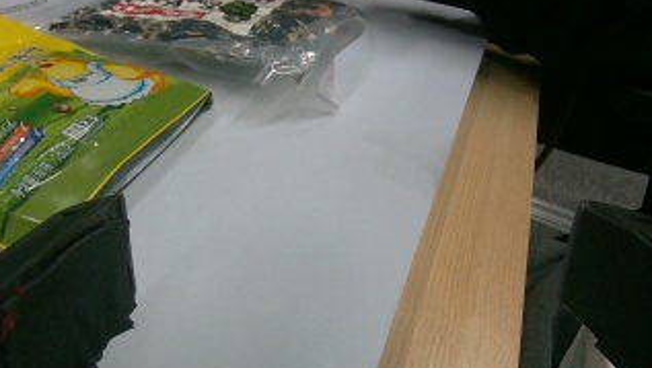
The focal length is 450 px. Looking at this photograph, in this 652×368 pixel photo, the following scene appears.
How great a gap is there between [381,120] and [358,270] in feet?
0.405

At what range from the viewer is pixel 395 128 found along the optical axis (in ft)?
0.893

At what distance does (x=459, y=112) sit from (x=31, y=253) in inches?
10.94

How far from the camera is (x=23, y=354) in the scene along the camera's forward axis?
0.184ft

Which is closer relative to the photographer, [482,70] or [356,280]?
[356,280]

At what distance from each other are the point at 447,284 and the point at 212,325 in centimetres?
11.1

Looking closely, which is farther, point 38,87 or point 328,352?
point 38,87

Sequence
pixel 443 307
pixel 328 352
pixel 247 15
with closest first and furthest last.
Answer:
1. pixel 328 352
2. pixel 443 307
3. pixel 247 15

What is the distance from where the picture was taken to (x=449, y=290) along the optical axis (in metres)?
0.205

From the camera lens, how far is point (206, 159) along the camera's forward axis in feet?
0.734

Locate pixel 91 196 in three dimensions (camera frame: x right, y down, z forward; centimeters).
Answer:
(-9.3, 0.5, 17.2)

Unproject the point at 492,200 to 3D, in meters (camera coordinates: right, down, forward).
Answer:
(0.096, 0.010, 0.263)

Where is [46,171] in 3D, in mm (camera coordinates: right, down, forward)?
(-113, -5, 173)

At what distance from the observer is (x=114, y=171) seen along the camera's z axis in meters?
0.183

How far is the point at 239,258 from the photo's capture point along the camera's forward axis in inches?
6.96

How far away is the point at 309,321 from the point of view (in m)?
0.158

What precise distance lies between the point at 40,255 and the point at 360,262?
13.6 cm

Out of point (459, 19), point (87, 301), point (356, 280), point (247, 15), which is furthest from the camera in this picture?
point (459, 19)

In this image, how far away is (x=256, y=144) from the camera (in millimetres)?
239

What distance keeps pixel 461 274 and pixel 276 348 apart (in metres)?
0.105

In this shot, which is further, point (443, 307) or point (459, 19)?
point (459, 19)

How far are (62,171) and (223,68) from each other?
0.457ft

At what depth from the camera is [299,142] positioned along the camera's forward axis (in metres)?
0.246
